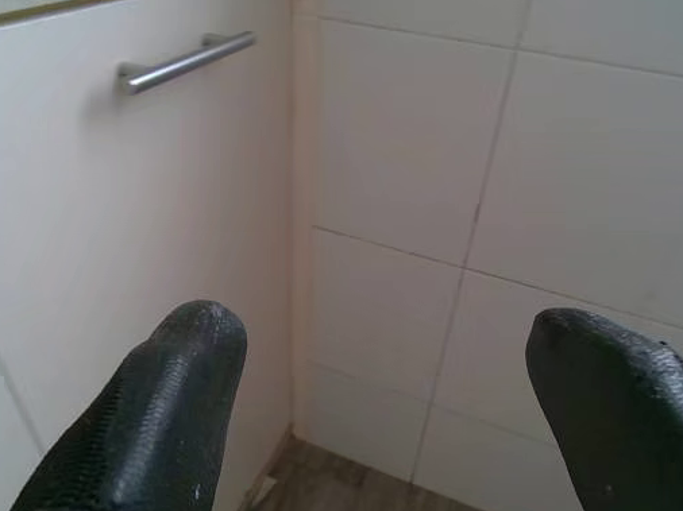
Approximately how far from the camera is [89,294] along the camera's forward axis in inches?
15.01

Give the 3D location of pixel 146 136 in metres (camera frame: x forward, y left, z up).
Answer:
(0.384, 0.136, 0.083)

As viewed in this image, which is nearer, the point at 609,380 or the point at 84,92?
the point at 609,380

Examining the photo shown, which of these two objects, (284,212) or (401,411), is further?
(401,411)

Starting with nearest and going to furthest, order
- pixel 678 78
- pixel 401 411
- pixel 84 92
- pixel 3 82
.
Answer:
pixel 3 82, pixel 84 92, pixel 678 78, pixel 401 411

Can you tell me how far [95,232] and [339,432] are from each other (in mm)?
651

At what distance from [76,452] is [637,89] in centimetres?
51.9

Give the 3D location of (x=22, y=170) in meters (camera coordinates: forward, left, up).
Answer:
(0.305, 0.176, 0.047)

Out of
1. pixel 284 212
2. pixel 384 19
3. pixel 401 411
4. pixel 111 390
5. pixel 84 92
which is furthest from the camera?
pixel 401 411

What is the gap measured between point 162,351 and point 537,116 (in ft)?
1.65

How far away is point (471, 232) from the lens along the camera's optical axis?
0.61 metres

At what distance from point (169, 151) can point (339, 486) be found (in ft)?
2.17

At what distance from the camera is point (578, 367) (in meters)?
0.08

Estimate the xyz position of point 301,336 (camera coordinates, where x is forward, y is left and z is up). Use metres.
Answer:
(0.823, 0.060, -0.122)

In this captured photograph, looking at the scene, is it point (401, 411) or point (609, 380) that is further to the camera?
point (401, 411)

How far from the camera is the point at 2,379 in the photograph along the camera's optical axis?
0.33 metres

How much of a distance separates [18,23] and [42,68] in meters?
0.03

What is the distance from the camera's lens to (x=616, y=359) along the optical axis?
2.96 inches

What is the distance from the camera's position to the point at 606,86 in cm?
47.2

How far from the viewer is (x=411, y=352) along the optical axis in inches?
30.19

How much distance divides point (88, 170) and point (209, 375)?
0.31 m

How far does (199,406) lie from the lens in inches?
2.94

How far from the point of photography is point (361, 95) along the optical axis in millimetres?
566
